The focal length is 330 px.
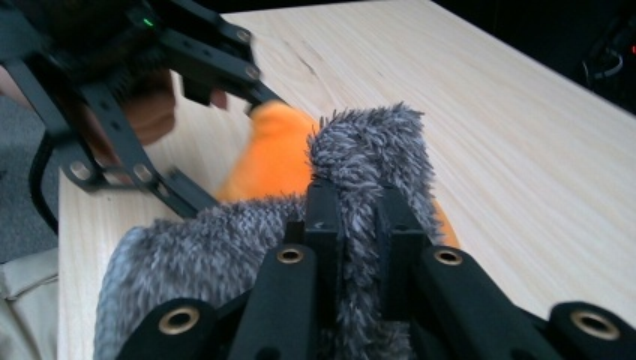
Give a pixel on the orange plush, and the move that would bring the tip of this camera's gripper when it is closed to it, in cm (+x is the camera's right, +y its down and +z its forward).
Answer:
(278,161), offset (-2.6, -1.5, 2.9)

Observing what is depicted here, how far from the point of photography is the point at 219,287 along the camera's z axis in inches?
3.40

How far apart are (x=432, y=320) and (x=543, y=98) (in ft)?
1.480

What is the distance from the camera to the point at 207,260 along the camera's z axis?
0.091m

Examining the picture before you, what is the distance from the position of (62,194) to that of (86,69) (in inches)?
5.89

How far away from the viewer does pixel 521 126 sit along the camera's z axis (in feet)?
1.174

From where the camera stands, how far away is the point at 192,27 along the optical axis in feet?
0.551

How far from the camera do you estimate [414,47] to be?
469 millimetres

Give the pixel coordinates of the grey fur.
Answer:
(368, 143)

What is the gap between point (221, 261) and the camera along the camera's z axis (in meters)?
0.091

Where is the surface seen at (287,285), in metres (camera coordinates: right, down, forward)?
(-0.006, 0.020, 0.061)

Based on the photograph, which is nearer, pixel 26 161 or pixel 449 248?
pixel 449 248

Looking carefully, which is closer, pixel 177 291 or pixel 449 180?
pixel 177 291

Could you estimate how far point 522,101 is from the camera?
0.396 meters

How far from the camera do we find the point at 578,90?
428 millimetres

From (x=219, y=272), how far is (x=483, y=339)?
0.215ft

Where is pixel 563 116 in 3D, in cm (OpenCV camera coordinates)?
(29.0, -7.5, 38.2)

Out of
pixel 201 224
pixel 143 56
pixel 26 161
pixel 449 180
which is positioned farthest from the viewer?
pixel 26 161

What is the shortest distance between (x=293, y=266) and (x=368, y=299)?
2.7cm
